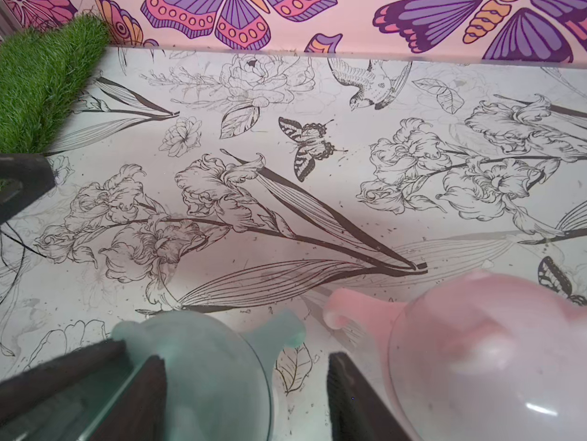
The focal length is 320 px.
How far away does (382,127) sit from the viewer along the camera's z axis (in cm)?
39.2

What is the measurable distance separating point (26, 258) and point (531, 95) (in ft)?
1.998

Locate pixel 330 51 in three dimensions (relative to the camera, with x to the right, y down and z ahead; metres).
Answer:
(0.055, -0.244, 0.483)

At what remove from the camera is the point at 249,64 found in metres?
0.451

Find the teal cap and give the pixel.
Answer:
(217, 384)

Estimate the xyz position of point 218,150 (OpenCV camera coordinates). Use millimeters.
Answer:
(-96, -82, 380)

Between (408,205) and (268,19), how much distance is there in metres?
0.325

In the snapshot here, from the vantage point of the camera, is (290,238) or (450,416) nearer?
(450,416)

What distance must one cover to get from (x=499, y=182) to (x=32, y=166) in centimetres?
39.7

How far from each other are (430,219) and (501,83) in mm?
212

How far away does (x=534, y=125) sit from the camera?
0.389 m

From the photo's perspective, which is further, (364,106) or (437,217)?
(364,106)

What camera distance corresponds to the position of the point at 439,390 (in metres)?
0.121

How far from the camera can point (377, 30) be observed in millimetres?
453

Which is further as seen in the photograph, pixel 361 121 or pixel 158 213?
pixel 361 121

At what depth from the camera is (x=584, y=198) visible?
34.7cm

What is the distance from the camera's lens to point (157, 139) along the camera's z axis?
39.1cm

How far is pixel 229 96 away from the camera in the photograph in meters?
0.422
